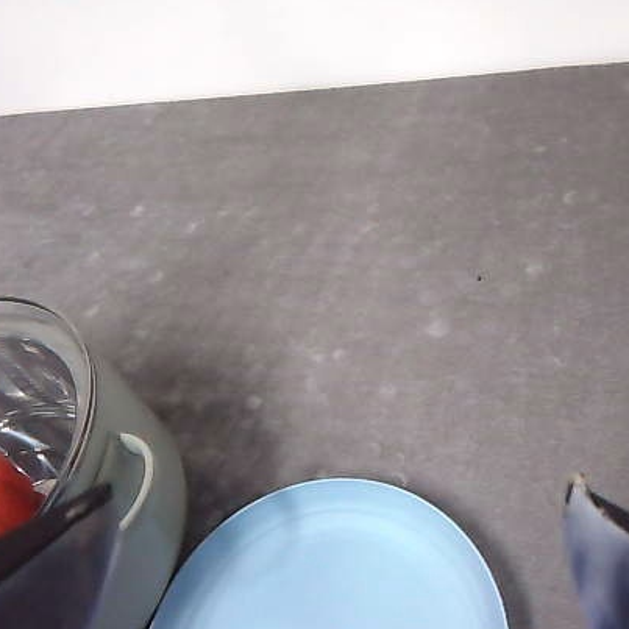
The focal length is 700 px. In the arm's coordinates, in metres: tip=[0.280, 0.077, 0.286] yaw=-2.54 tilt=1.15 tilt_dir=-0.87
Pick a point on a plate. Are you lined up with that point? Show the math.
Plate: at (322, 620)
Where the gripper would land if it went straight down: below the image
Gap right in the image ≈ -0.067 m
Gap up in the image ≈ 0.099 m
Image right, in the arm's axes = (cos(yaw), sin(yaw)) = (cos(-2.54), sin(-2.54)) = (-0.824, -0.566)
Image up, in the arm's axes = (-sin(yaw), cos(yaw)) = (0.566, -0.824)
Move = gap right · image right + gap up · image up = -0.067 · (-0.824, -0.566) + 0.099 · (0.566, -0.824) = (0.111, -0.044) m
Target = tip + move = (0.280, 0.077) + (0.111, -0.044) = (0.391, 0.033) m
Length of the move = √(0.111² + (-0.044)²) = 0.119 m
Lined up (within 0.02 m)? 0.119 ≥ 0.02, so no
